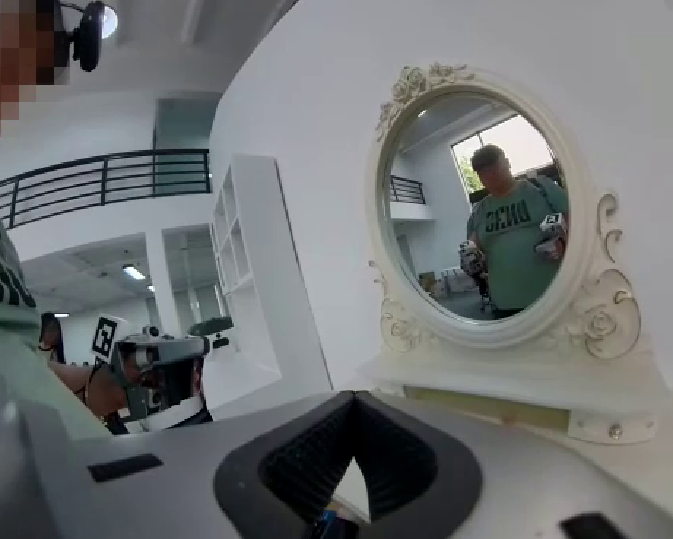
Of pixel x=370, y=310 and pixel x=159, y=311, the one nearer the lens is pixel x=370, y=310.
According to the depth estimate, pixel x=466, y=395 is 38.5 centimetres from the camera.
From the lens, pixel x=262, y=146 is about 135.6 centimetres away.
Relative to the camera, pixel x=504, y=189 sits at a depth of 39.3 centimetres.
